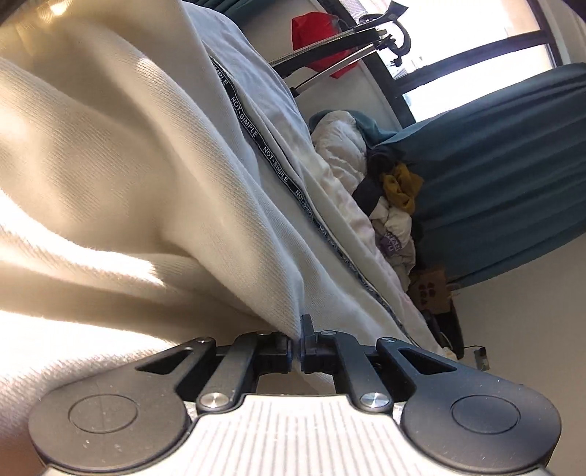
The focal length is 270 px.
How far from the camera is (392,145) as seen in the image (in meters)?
1.197

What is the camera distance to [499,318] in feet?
5.052

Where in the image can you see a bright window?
(458, 33)

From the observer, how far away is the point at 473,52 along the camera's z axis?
3.332 feet

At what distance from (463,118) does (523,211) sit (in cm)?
90.3

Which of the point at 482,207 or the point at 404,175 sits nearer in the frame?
the point at 404,175

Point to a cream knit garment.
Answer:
(121, 175)

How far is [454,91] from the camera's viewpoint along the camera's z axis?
1220mm

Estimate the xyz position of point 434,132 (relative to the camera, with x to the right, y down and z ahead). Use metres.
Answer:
(0.723, -0.629, 1.175)

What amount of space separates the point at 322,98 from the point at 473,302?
1810mm

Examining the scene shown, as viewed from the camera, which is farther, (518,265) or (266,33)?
(518,265)

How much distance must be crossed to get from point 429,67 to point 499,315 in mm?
1742

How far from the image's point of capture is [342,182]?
954 millimetres

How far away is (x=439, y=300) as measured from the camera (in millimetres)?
1615

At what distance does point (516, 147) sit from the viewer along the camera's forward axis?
1147 millimetres

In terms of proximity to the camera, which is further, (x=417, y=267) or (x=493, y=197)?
(x=417, y=267)

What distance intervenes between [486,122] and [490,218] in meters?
0.699

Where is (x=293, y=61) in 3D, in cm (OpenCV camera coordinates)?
(-0.3, -52.0, 60.4)

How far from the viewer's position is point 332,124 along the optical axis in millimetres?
1000
